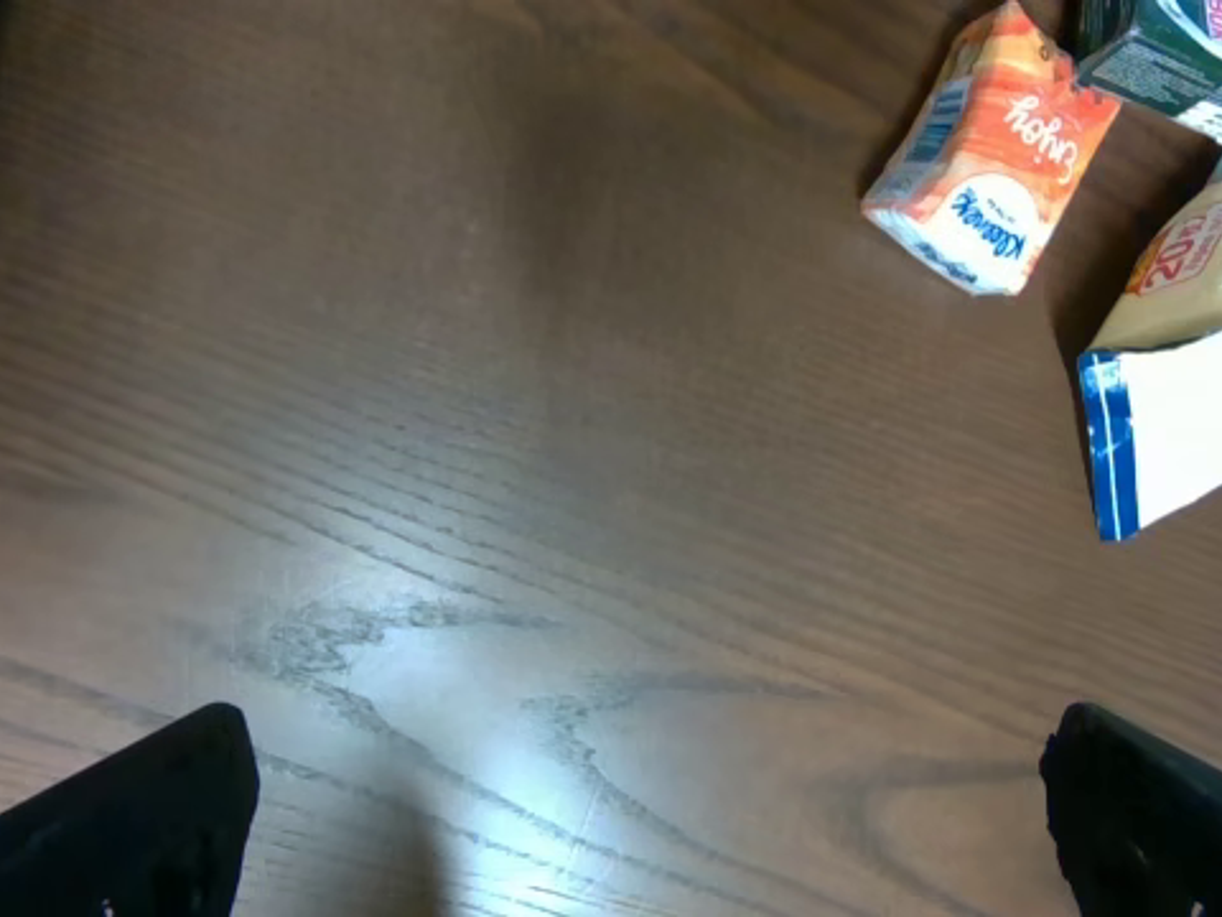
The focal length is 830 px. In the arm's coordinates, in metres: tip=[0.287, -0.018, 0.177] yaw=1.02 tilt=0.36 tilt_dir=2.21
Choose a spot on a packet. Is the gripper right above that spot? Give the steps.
Packet: at (968, 199)
Spot straight below the gripper: (561, 494)
Error right in the image ~ 0.118 m
Error up in the image ~ 0.094 m
Image right, in the arm's axes = (cos(yaw), sin(yaw)) = (cos(1.02), sin(1.02)) = (0.523, 0.852)
Image up, in the arm's axes = (-sin(yaw), cos(yaw)) = (-0.852, 0.523)
Move = error right * image right + error up * image up = 0.118 * (0.523, 0.852) + 0.094 * (-0.852, 0.523) = (-0.018, 0.150) m
Target = tip + move = (0.287, -0.018) + (-0.018, 0.150) = (0.269, 0.132) m
Distance to move = sqrt((-0.018)**2 + 0.150**2) = 0.151 m
Lined up (within 0.02 m)? 0.151 >= 0.02, so no
